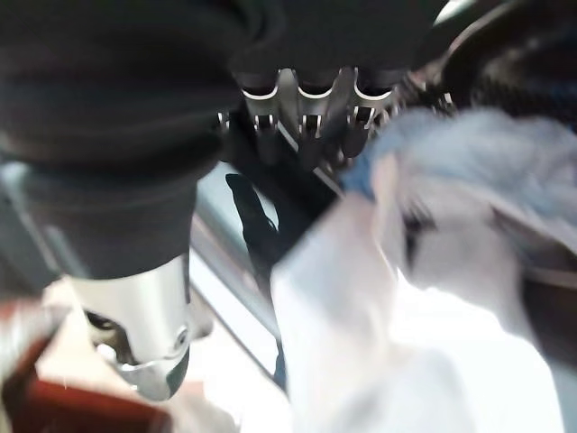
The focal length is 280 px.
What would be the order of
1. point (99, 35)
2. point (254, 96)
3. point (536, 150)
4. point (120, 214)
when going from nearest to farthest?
point (99, 35) < point (120, 214) < point (254, 96) < point (536, 150)

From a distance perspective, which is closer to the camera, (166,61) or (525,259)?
(166,61)

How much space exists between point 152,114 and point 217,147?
19 millimetres

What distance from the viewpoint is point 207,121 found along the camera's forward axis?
6.2 cm

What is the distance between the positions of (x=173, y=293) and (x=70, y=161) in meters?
0.05

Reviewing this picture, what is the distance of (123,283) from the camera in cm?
7.9

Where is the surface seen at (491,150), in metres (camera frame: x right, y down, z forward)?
(0.129, -0.047, 0.169)

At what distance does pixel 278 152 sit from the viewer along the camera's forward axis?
0.17 metres

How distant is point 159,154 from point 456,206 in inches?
6.84

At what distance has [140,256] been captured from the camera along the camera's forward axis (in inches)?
2.96

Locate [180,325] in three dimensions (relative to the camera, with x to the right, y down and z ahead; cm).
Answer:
(-3.3, 3.4, 10.0)

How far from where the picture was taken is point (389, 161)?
0.602ft

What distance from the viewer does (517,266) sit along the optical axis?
6.17 inches

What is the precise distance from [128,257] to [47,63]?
0.148ft

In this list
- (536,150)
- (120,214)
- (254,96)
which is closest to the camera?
(120,214)

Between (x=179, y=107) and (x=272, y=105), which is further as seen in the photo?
(x=272, y=105)

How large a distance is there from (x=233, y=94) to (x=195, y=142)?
14 mm

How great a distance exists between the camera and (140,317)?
0.09 m

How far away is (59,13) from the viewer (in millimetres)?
38

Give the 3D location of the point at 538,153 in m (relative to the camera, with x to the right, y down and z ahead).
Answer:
(0.152, -0.044, 0.163)

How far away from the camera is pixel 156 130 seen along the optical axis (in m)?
0.06

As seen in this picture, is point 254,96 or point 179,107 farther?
point 254,96

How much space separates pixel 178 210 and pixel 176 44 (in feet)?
0.12
